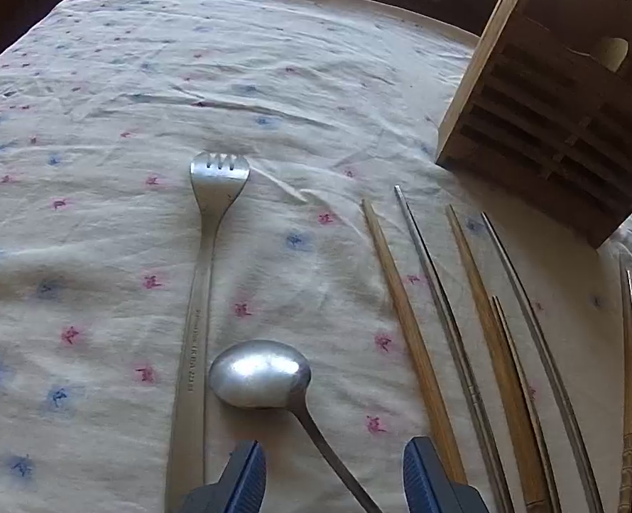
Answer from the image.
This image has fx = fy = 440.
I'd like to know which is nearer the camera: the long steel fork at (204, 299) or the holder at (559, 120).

the long steel fork

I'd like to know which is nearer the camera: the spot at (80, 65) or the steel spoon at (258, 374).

the steel spoon at (258, 374)

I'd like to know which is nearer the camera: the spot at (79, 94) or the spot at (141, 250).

the spot at (141, 250)

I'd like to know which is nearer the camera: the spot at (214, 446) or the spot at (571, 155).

the spot at (214, 446)

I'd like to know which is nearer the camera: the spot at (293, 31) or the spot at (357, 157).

the spot at (357, 157)

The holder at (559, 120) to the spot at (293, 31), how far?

about 25.7cm

